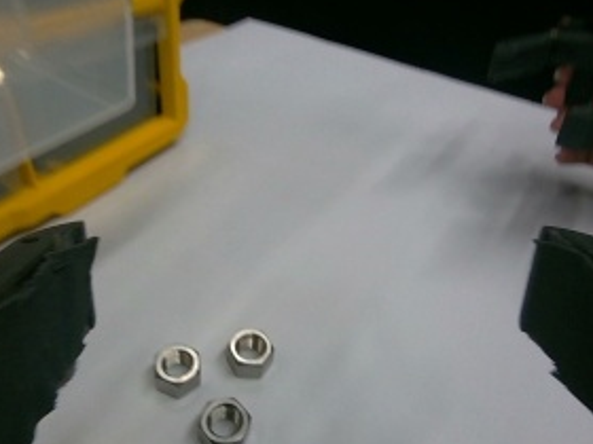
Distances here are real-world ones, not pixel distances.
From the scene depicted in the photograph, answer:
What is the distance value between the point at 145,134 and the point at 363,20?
466mm

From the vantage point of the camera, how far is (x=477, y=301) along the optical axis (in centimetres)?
27.9

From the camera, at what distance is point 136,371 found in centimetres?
21.3

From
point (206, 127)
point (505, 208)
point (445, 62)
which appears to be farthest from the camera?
point (445, 62)

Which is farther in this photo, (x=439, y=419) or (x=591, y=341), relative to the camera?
(x=439, y=419)

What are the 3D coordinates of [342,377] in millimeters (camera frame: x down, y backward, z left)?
(77, -227, -22)

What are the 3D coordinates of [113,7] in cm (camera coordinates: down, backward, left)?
(-12.6, -26.1, 10.8)

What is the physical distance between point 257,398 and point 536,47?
0.924 ft

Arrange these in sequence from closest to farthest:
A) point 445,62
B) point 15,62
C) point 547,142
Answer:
point 15,62, point 547,142, point 445,62

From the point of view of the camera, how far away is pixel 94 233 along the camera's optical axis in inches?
10.93

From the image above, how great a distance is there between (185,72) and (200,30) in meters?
0.18

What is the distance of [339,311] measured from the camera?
258 millimetres

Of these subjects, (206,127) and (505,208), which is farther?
(206,127)

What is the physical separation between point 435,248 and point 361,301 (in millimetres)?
75

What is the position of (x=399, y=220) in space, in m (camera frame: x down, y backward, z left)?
(-0.001, -0.327, -0.071)

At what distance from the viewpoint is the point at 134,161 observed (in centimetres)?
32.2

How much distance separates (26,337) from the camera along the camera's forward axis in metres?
0.07

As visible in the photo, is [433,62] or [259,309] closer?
[259,309]

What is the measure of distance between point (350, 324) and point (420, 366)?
41 millimetres

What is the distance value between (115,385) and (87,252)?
0.14 meters

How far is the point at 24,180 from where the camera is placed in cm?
25.8

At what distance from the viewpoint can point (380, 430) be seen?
0.689ft

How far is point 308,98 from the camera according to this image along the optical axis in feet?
1.49
